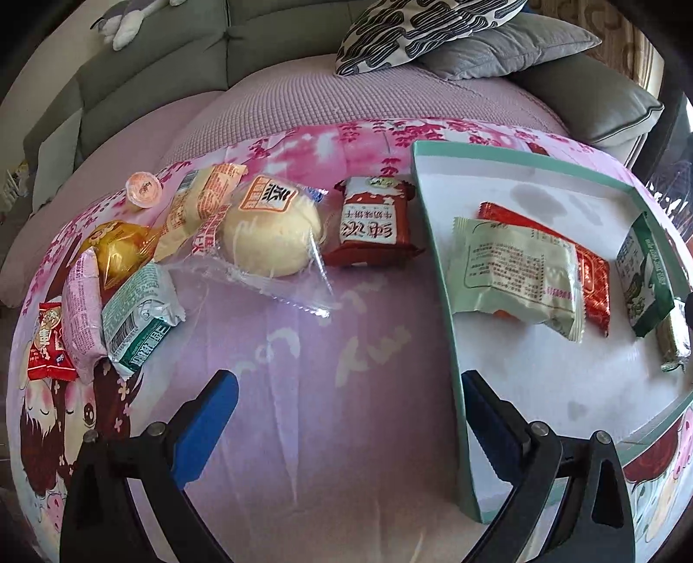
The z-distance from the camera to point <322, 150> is 218 mm.
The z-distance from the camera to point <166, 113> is 489 mm.
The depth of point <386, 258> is 141 mm.
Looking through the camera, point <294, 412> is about 119 mm away.
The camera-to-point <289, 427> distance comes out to 116 mm.
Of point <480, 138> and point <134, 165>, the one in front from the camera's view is point <480, 138>.
